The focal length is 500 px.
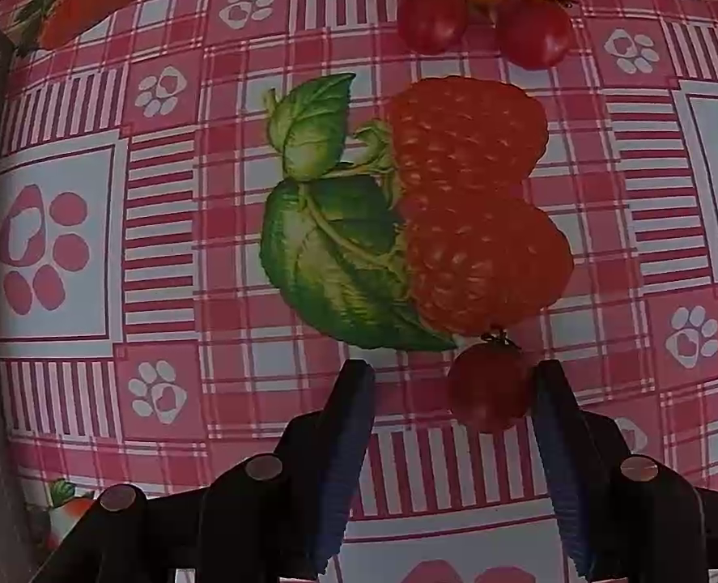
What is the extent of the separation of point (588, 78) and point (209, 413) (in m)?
0.15

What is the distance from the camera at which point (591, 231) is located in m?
0.13

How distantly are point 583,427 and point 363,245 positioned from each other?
75mm

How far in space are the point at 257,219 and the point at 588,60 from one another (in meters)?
0.11

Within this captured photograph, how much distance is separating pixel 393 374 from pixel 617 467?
0.07m

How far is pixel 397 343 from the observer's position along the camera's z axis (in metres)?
0.13

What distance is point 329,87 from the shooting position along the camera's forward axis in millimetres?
141

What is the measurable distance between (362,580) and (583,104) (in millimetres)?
155

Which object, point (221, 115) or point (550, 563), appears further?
point (221, 115)

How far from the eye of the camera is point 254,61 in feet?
0.47

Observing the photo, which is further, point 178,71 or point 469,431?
point 178,71

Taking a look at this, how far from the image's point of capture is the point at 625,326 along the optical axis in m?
0.12

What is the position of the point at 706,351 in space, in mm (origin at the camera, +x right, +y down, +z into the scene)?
(100, 20, 121)

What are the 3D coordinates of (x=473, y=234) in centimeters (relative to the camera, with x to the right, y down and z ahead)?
(3.1, -1.5, 13.2)

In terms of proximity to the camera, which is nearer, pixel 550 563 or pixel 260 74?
pixel 550 563

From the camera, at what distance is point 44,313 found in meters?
0.14

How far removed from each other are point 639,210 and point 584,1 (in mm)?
77

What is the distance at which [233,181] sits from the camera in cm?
14.1

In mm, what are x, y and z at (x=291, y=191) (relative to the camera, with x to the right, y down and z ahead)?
(-20, -28, 138)

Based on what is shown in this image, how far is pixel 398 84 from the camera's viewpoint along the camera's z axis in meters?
0.14

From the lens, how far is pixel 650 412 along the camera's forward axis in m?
0.12
